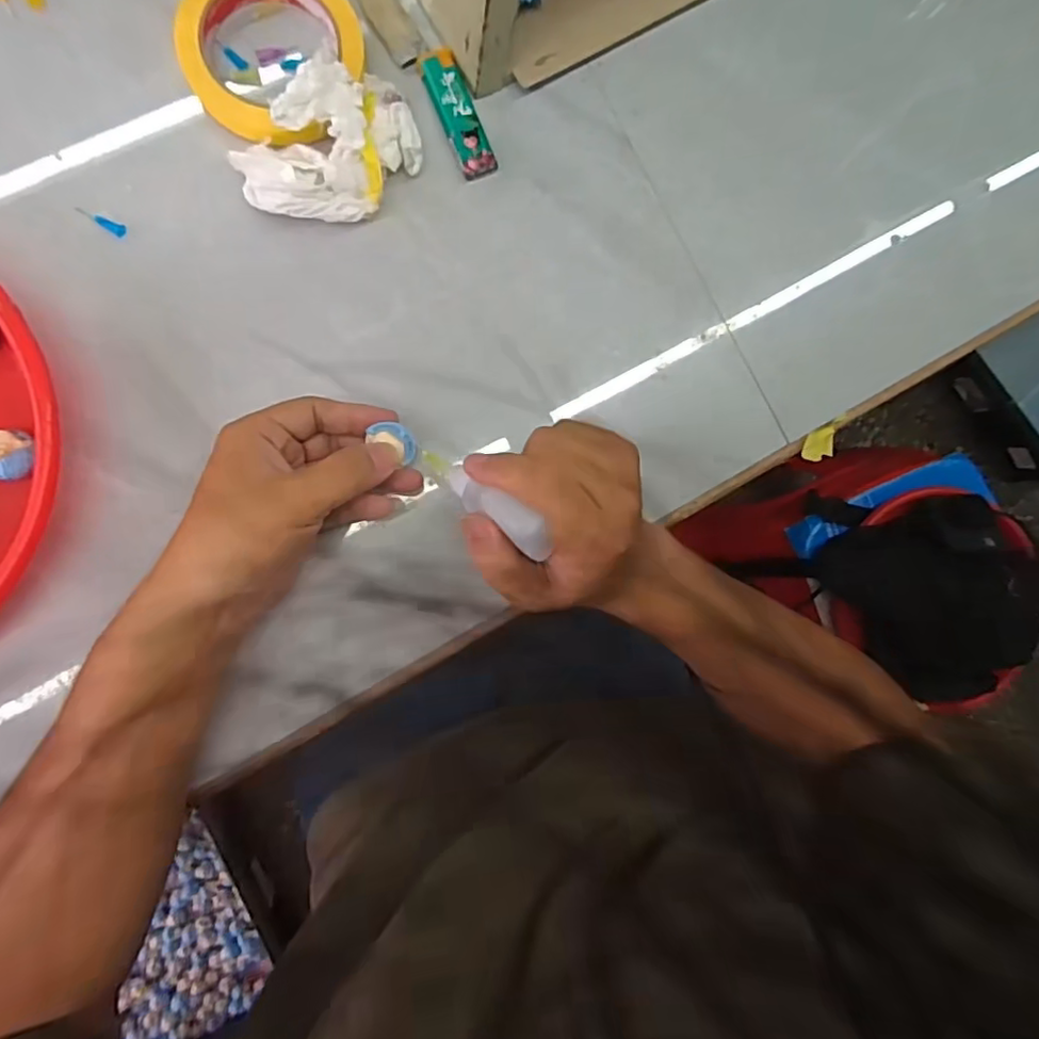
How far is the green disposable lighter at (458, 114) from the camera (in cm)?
40.3
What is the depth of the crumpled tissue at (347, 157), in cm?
37.9
